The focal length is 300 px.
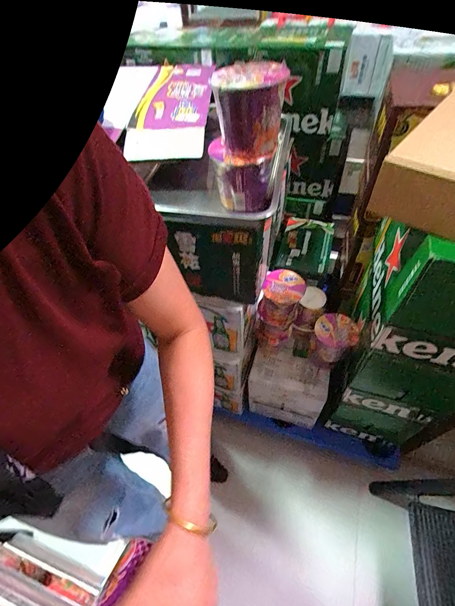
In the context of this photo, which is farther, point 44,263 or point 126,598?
point 126,598

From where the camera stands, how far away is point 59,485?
1.519 feet

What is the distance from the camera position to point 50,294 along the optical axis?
20.2 centimetres

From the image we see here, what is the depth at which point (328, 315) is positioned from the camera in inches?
31.87

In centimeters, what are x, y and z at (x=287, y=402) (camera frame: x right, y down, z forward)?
(19.1, 31.8, 95.3)

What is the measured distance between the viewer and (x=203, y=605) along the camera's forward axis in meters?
0.265

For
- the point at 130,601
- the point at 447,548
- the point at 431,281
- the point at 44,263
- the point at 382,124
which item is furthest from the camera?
the point at 447,548

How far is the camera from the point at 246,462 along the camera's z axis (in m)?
1.147

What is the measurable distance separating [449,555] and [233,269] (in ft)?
3.360

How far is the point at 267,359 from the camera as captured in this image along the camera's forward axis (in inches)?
37.81

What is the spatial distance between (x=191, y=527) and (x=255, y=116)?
1.599 feet

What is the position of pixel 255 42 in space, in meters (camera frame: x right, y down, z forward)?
(0.083, -0.778, 0.891)

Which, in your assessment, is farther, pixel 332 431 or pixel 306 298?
pixel 332 431

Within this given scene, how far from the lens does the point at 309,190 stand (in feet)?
3.780

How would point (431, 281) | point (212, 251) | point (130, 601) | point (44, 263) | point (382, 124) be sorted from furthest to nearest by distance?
point (382, 124)
point (212, 251)
point (431, 281)
point (130, 601)
point (44, 263)

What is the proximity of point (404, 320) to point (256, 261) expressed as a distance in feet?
0.940

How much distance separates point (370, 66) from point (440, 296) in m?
0.975

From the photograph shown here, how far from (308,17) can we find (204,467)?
178.3cm

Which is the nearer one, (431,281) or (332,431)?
(431,281)

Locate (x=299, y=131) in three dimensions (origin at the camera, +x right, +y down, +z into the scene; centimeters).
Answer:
(24.0, -57.3, 100.1)

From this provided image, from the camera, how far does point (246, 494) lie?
107.7 centimetres

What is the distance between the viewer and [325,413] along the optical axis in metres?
1.032

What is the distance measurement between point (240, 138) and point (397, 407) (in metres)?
0.734
